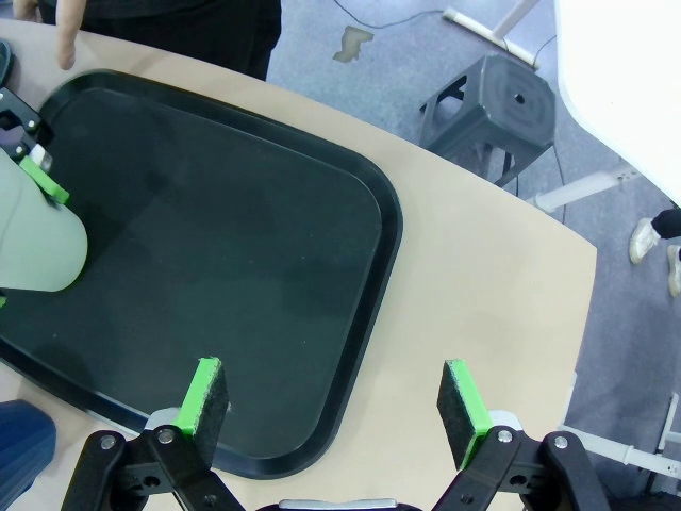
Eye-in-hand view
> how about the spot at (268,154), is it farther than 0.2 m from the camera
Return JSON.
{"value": true}
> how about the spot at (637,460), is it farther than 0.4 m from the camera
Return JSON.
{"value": true}
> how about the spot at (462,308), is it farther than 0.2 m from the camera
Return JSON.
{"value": true}
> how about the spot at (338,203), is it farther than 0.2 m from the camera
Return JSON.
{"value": true}
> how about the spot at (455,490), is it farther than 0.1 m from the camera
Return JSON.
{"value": false}
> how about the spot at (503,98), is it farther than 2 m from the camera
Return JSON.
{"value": false}
